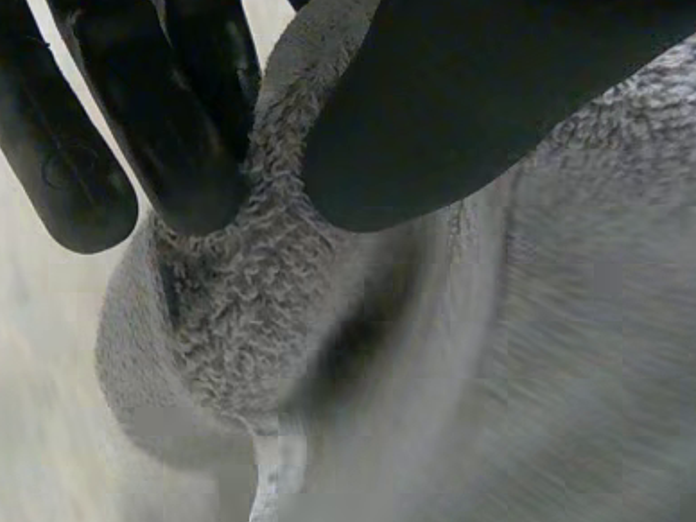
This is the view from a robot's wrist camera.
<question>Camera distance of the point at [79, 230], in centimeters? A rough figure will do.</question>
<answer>around 12 cm</answer>
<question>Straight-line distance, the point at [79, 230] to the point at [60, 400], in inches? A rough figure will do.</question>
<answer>around 18 in</answer>
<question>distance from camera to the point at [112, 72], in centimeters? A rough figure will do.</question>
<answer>around 12 cm</answer>
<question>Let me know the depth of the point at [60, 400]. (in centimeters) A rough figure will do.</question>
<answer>around 52 cm</answer>
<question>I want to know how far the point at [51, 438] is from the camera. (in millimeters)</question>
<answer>around 515 mm</answer>
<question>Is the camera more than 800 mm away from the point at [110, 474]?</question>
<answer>no</answer>
